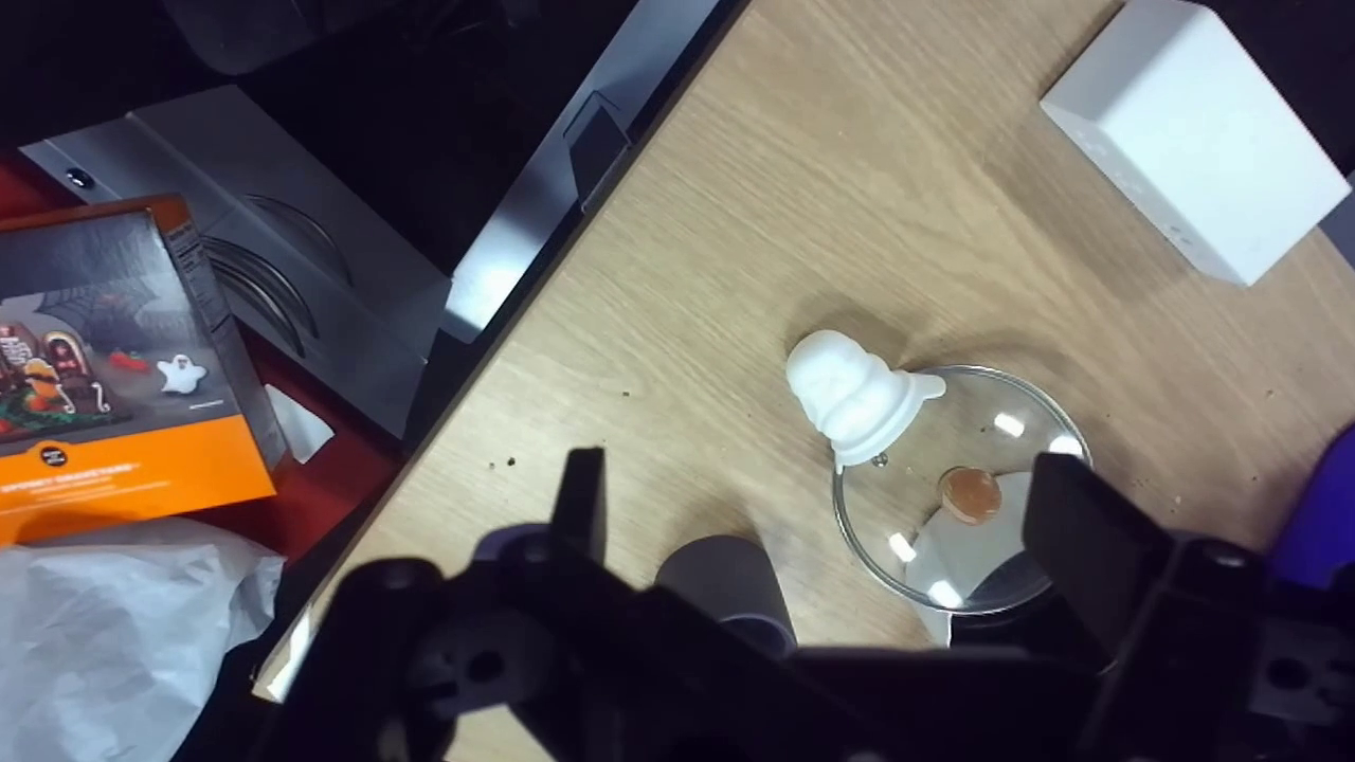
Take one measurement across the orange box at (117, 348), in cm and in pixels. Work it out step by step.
Actual size ≈ 26.9 cm
Edge pixels: (91, 206), (148, 518)
Apparent size = √((148 − 91)² + (518 − 206)²) = 317 px
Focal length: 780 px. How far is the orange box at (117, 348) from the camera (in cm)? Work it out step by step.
Depth = focal length × actual size / apparent size = 780 × 26.9 / 317 = 66.2 cm
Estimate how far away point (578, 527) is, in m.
0.126
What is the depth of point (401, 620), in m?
0.098
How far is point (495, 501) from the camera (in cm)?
55.3
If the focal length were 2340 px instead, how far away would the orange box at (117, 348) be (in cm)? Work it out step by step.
Depth = focal length × actual size / apparent size = 2340 × 26.9 / 317 = 198.6 cm
